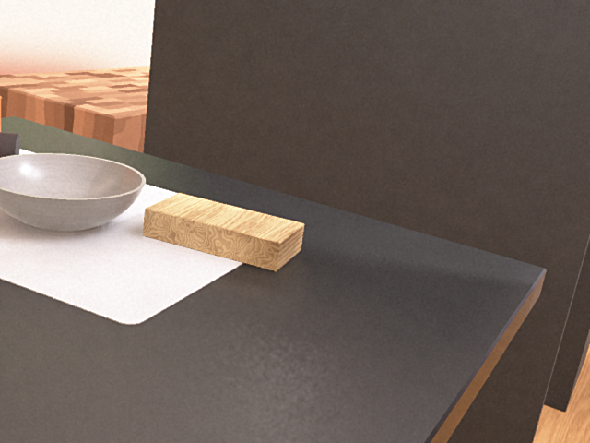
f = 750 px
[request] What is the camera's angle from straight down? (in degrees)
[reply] 72
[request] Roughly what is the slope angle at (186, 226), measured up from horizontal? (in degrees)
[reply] 90
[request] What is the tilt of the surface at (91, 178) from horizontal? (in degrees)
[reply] 54
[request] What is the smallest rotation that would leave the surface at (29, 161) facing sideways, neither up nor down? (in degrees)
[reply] 21
